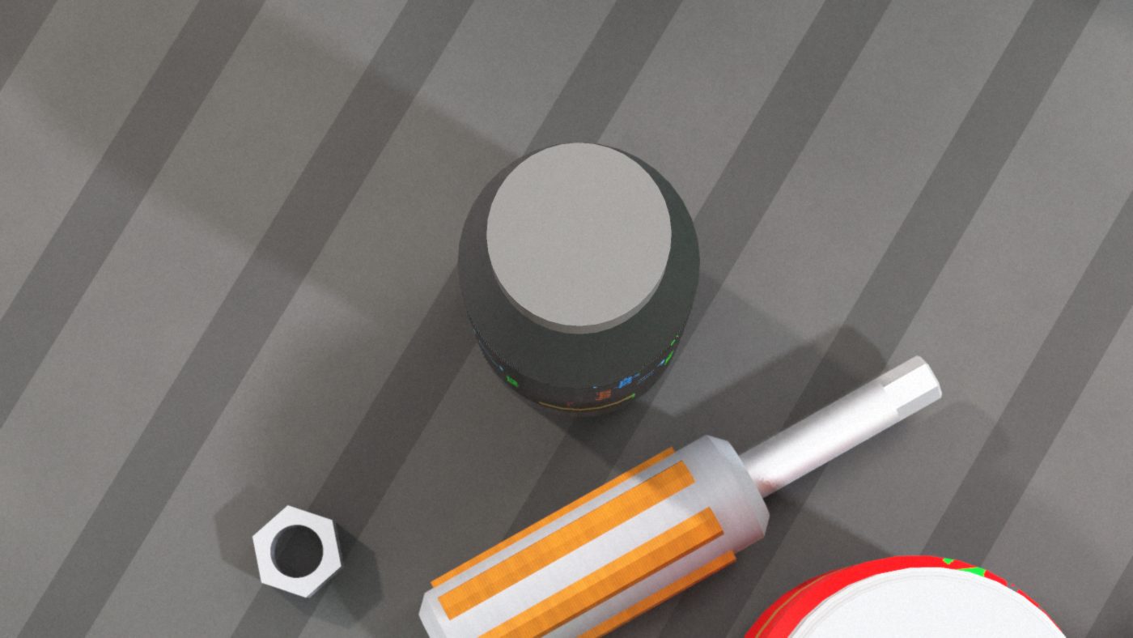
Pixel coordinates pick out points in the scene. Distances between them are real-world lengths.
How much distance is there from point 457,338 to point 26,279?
0.088 metres

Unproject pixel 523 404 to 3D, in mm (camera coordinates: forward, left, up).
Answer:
(587, 9, -17)

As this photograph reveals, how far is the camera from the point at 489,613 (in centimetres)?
55.8

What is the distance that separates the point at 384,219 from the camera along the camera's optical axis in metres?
0.591

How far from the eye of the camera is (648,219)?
47.2 centimetres

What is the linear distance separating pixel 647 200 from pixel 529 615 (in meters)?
0.116

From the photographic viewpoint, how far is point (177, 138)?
593 mm

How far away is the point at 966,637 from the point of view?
0.486m

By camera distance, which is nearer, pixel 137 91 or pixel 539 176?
pixel 539 176

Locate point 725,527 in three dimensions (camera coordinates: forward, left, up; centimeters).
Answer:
(56.2, -3.1, -4.0)

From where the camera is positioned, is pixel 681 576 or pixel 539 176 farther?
pixel 681 576

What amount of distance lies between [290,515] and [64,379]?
55 mm

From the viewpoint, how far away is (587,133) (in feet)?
1.944

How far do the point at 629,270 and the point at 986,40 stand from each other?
6.01 inches

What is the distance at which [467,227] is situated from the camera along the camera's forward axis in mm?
506

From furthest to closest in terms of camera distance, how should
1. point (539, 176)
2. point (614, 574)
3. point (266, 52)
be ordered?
point (266, 52) > point (614, 574) > point (539, 176)

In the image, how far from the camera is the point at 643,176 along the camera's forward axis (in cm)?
47.3
